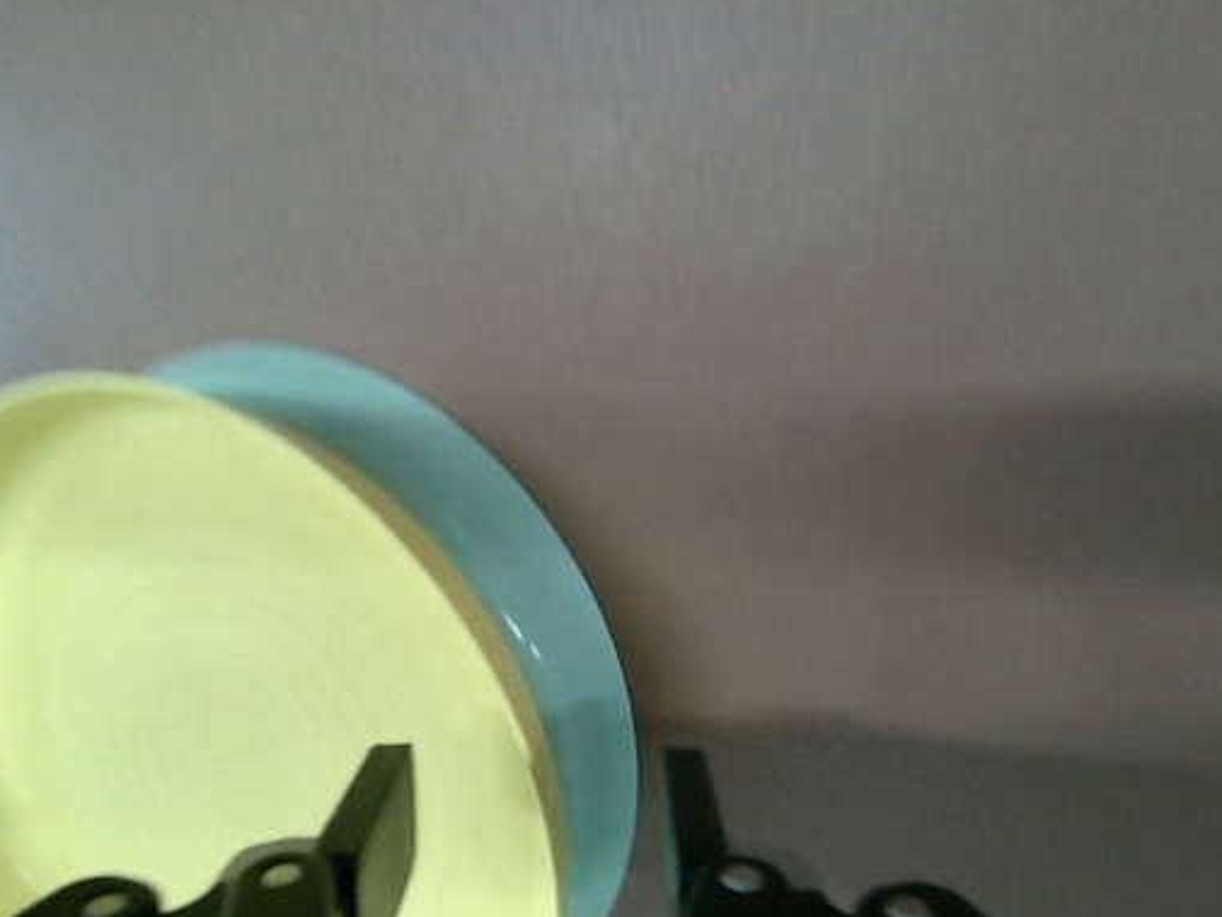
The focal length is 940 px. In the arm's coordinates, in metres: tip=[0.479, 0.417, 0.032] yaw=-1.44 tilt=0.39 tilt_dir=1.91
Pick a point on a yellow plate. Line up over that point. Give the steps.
Yellow plate: pixel (148, 635)
Going straight down, the gripper lands at: (543, 803)
Error right in the image ≈ -0.107 m
Error up in the image ≈ 0.012 m
Image right, in the arm's axes = (cos(yaw), sin(yaw)) = (cos(-1.44), sin(-1.44)) = (0.130, -0.991)
Image up, in the arm's axes = (-sin(yaw), cos(yaw)) = (0.991, 0.130)
Move = error right · image right + error up · image up = -0.107 · (0.130, -0.991) + 0.012 · (0.991, 0.130) = (-0.002, 0.108) m
New position = tip + move = (0.479, 0.417) + (-0.002, 0.108) = (0.477, 0.525) m
Length of the move = √((-0.002)² + 0.108²) = 0.108 m
Lined up already (within 0.02 m)? 0.108 ≥ 0.02, so no
